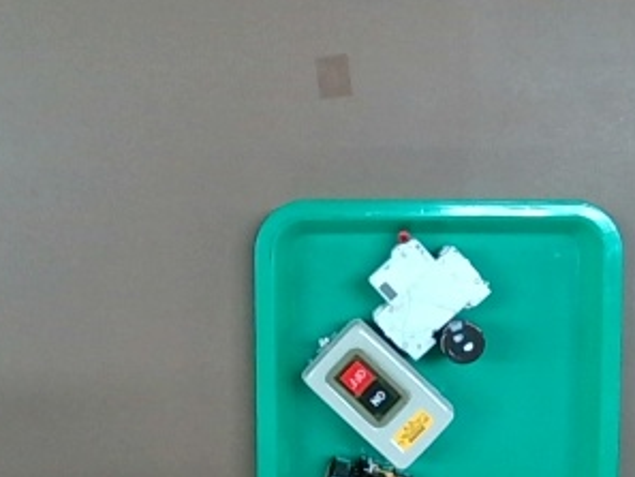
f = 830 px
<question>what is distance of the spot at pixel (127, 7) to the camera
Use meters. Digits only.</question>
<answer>0.615</answer>
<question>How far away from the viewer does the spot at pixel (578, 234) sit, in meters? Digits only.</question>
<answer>0.603</answer>
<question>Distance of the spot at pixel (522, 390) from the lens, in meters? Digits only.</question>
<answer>0.611</answer>
